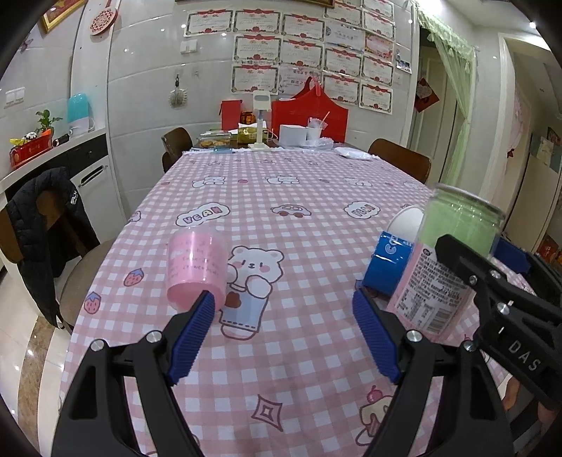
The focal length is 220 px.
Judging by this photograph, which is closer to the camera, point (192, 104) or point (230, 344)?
point (230, 344)

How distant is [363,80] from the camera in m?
1.08

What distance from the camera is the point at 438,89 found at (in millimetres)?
1425

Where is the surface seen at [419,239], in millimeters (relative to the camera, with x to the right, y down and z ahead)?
(93, 3, 125)

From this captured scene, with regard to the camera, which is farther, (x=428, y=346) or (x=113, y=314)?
(x=113, y=314)

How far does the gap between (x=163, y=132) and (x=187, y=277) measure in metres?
1.27

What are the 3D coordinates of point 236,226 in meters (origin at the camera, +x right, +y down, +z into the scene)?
(-0.070, -0.014, 0.325)

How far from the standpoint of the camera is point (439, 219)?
10.9 cm

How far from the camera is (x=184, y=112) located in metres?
1.02

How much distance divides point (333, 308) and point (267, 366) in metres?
0.09

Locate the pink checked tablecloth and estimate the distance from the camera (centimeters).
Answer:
(281,196), 42.3 centimeters

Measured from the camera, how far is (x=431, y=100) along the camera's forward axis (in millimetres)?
1557

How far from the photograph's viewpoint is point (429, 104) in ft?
5.23

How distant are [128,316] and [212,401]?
0.406 feet

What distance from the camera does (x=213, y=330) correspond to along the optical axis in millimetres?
178

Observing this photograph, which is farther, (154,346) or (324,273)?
(324,273)

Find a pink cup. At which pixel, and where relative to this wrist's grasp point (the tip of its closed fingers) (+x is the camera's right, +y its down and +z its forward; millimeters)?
(196, 271), offset (-71, -5, 39)

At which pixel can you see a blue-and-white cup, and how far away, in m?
(390, 260), 0.194 m

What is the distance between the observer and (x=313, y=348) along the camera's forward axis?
0.17 metres

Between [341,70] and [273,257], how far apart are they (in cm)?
136.0
